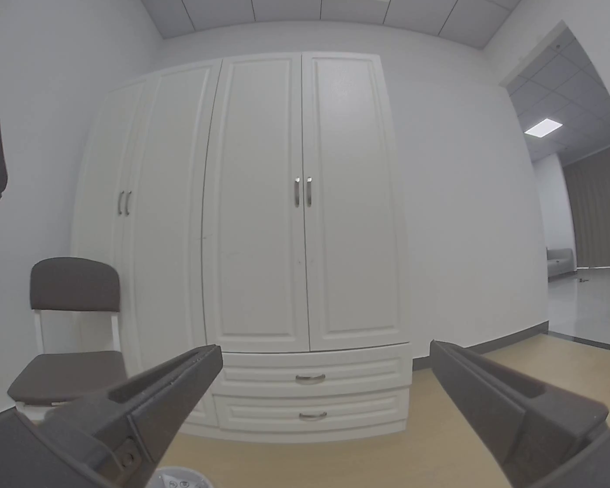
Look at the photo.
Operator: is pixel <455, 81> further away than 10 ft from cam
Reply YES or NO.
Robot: NO
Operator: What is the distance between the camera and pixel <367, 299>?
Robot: About 2.7 ft
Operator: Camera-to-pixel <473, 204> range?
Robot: About 4.5 ft
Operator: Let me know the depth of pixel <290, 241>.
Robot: About 2.8 ft
